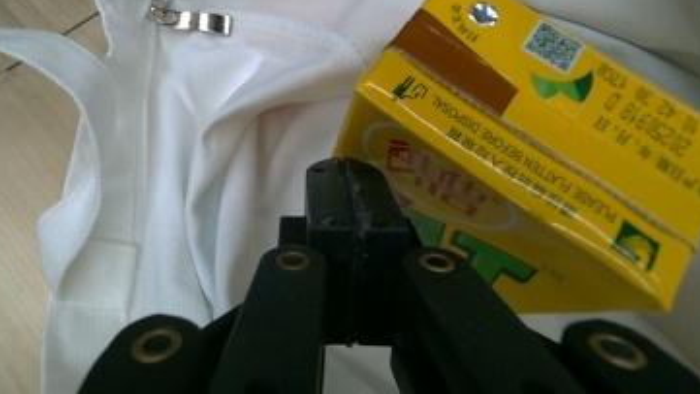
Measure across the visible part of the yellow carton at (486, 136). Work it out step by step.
Real size ≈ 7.6 cm
Edge pixels: (373, 68), (688, 259)
Size in pixels = √((688 − 373)² + (259 − 68)²) = 368 px
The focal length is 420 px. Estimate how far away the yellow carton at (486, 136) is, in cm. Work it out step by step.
Depth = focal length × real size ÷ size in pixels = 420 × 7.6 ÷ 368 = 8.7 cm
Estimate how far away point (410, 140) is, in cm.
9.8
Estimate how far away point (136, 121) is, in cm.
17.4
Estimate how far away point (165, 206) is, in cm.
14.7
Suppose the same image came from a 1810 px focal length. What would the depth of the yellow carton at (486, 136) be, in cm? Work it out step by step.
Depth = focal length × real size ÷ size in pixels = 1810 × 7.6 ÷ 368 = 37.4 cm
